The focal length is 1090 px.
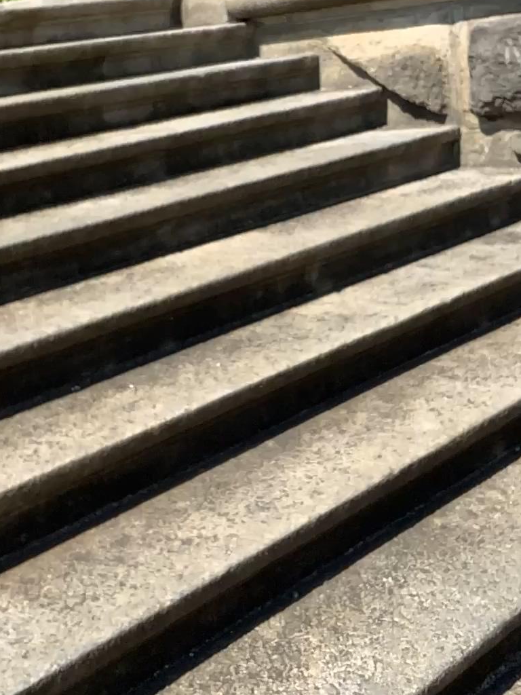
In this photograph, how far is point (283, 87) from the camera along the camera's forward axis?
3.89 meters

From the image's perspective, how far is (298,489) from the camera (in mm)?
2114

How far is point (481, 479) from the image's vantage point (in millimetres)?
2371

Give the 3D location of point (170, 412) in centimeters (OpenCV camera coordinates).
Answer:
(-18, 13, 218)

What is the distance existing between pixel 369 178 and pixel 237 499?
1.72 metres

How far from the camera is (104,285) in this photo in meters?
2.63

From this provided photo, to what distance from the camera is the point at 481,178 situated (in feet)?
10.6

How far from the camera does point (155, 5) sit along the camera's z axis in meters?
4.06

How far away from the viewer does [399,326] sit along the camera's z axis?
280 centimetres

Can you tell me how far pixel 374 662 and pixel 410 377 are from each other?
95 cm

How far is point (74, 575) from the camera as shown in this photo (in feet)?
6.21

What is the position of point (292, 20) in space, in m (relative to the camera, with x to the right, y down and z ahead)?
(0.12, -1.18, 3.87)

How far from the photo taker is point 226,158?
3.42m

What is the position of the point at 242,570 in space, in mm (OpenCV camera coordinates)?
(-32, 378, 1930)
